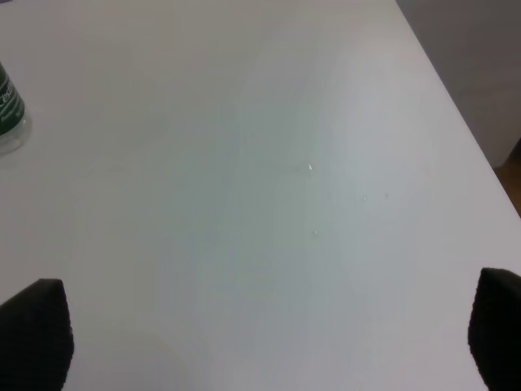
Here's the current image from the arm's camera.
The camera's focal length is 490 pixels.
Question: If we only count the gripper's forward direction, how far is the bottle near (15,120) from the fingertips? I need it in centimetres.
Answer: About 34.3 cm.

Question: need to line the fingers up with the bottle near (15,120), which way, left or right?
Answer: Left.

